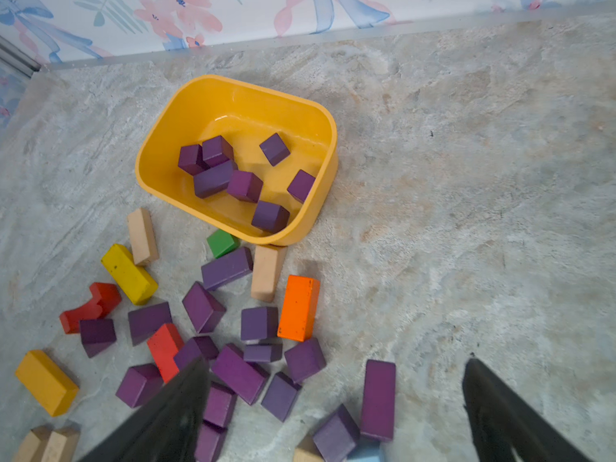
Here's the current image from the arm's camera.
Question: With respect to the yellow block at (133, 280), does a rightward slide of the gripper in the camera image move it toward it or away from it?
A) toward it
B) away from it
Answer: B) away from it

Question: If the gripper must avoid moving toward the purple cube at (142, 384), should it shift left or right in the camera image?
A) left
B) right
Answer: B) right

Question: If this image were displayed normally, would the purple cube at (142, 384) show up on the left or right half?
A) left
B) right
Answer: A) left

